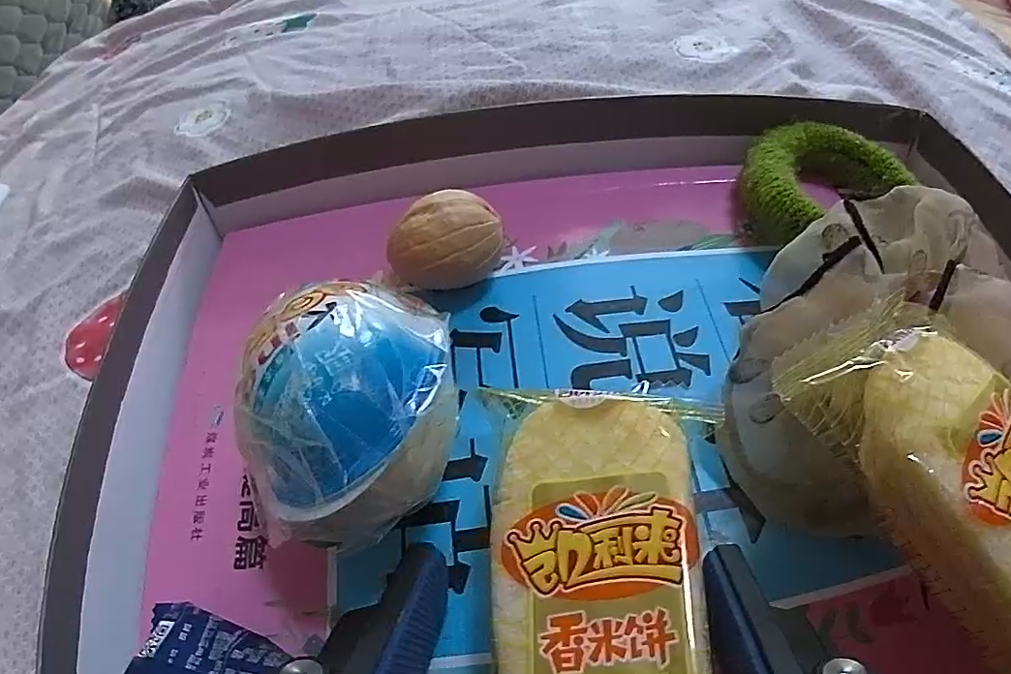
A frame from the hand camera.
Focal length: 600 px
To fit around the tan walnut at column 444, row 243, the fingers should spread 35 millimetres.
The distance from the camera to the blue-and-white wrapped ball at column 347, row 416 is 96 millimetres.
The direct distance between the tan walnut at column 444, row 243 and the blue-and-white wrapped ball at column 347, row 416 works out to 82 millimetres.
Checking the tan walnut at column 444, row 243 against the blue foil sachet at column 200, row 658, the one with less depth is the blue foil sachet.
